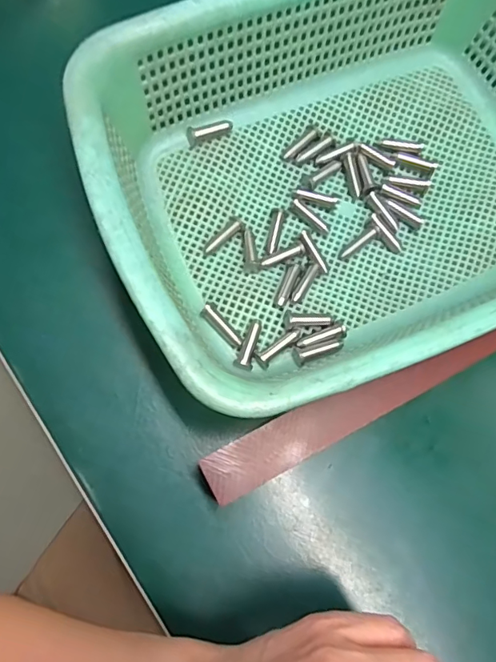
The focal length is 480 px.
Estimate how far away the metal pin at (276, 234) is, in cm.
30.8
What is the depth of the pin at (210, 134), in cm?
31.1
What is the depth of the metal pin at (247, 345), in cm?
28.3
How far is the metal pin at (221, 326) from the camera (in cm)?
28.5
